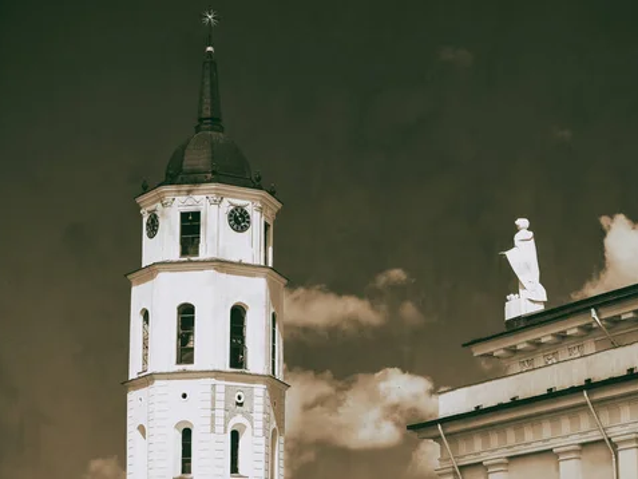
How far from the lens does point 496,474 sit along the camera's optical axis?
5770 cm

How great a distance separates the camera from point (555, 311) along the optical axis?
202ft

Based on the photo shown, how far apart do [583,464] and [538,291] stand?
438 inches

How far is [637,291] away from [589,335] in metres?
3.00

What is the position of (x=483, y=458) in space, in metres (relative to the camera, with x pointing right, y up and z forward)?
(5.13, -6.82, 58.52)

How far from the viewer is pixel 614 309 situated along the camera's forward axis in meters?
57.6

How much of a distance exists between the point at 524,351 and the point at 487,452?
5.17 metres

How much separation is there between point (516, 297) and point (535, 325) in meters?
3.19

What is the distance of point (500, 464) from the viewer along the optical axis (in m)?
57.6

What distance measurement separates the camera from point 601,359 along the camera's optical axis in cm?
5451

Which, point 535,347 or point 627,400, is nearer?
point 627,400

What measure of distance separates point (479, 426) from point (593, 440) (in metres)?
5.70

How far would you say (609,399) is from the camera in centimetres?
5260

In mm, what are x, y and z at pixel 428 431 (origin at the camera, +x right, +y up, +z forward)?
(3575, -6256, 61234)

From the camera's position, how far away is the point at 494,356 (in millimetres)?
64228

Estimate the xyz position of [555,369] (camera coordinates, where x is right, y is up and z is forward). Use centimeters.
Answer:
(714, -393, 5662)

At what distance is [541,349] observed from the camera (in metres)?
61.7

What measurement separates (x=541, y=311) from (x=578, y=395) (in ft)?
31.7

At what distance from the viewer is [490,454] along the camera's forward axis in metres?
58.2
